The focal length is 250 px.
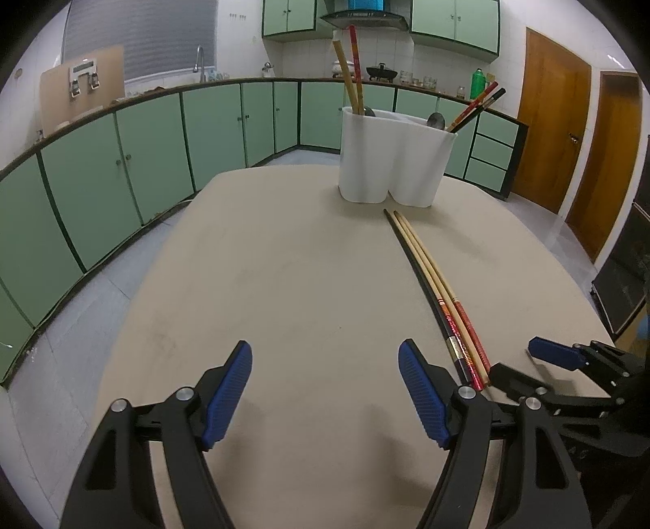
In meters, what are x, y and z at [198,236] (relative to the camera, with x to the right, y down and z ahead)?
(-0.148, -0.048, 0.261)

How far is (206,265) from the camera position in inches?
8.81

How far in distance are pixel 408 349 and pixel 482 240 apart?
0.263m

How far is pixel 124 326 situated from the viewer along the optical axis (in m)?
0.164

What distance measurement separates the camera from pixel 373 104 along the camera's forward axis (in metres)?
1.768

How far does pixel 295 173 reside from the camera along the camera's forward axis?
39.7cm

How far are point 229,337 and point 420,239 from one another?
0.732ft

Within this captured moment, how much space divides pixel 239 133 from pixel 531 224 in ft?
7.915

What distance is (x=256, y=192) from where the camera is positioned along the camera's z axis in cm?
34.4

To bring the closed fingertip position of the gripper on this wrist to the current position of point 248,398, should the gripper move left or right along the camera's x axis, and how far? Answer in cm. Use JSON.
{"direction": "left", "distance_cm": 4.7}

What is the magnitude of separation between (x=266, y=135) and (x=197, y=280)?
6.577 ft

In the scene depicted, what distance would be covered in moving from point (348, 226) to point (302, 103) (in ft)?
7.810

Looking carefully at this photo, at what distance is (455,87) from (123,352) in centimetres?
267.1

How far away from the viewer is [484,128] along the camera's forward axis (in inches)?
57.60

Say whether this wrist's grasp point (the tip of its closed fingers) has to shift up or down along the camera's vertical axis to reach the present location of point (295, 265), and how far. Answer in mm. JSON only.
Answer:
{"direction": "up", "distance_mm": 46}

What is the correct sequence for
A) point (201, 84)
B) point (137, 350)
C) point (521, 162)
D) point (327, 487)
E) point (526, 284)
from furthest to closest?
point (521, 162) > point (201, 84) > point (526, 284) > point (137, 350) > point (327, 487)

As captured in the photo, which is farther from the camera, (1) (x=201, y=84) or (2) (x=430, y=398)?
(1) (x=201, y=84)

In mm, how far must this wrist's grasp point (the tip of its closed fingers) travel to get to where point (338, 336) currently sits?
47

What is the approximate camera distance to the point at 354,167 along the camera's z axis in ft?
0.952

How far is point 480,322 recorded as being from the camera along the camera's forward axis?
0.611 feet

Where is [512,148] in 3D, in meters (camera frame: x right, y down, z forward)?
(1.572, -1.076, 1.431)

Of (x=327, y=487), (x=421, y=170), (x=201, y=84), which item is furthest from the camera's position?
(x=201, y=84)

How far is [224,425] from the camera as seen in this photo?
0.240ft

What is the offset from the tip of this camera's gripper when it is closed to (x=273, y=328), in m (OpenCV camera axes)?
(-0.037, 0.002, 0.047)

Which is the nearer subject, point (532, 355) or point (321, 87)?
point (532, 355)

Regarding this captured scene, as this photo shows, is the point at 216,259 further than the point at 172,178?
No

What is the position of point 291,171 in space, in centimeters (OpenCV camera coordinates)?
(-5.9, -18.4, 40.5)
